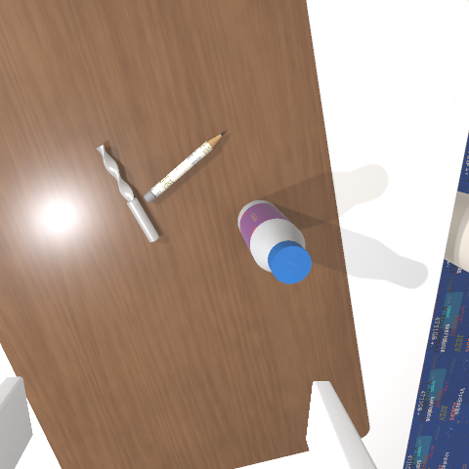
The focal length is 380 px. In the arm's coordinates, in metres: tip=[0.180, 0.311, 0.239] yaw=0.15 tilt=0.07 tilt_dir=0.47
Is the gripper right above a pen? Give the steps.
Pen: at (182, 168)
Going straight down, the gripper lands at: (177, 192)
Gap right in the image ≈ 0.005 m
Gap up in the image ≈ 0.026 m
Image right, in the arm's axes = (cos(yaw), sin(yaw)) = (cos(0.15), sin(0.15)) = (0.989, 0.149)
Image up, in the arm's axes = (-sin(yaw), cos(yaw)) = (-0.149, 0.989)
Move = gap right · image right + gap up · image up = 0.005 · (0.989, 0.149) + 0.026 · (-0.149, 0.989) = (0.001, 0.026) m
Target = tip + move = (0.180, 0.311) + (0.001, 0.026) = (0.181, 0.337) m
Distance to move = √(0.001² + 0.026²) = 0.026 m
Lined up (within 0.02 m)? 0.026 ≥ 0.02, so no
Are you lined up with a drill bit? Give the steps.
Drill bit: at (129, 196)
Going straight down, the gripper lands at: (177, 192)
Gap right in the image ≈ -0.048 m
Gap up in the image ≈ -0.002 m
Image right, in the arm's axes = (cos(yaw), sin(yaw)) = (cos(0.15), sin(0.15)) = (0.989, 0.149)
Image up, in the arm's axes = (-sin(yaw), cos(yaw)) = (-0.149, 0.989)
Move = gap right · image right + gap up · image up = -0.048 · (0.989, 0.149) + (-0.002) · (-0.149, 0.989) = (-0.047, -0.009) m
Target = tip + move = (0.180, 0.311) + (-0.047, -0.009) = (0.133, 0.302) m
Distance to move = √((-0.047)² + (-0.009)²) = 0.048 m
Lined up (within 0.02 m)? 0.048 ≥ 0.02, so no
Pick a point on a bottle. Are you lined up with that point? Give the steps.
Bottle: at (275, 241)
Going straight down, the gripper lands at: (177, 192)
Gap right in the image ≈ 0.075 m
Gap up in the image ≈ -0.018 m
Image right, in the arm's axes = (cos(yaw), sin(yaw)) = (cos(0.15), sin(0.15)) = (0.989, 0.149)
Image up, in the arm's axes = (-sin(yaw), cos(yaw)) = (-0.149, 0.989)
Move = gap right · image right + gap up · image up = 0.075 · (0.989, 0.149) + (-0.018) · (-0.149, 0.989) = (0.077, -0.007) m
Target = tip + move = (0.180, 0.311) + (0.077, -0.007) = (0.257, 0.304) m
Distance to move = √(0.077² + (-0.007)²) = 0.077 m
Lined up (within 0.02 m)? 0.077 ≥ 0.02, so no
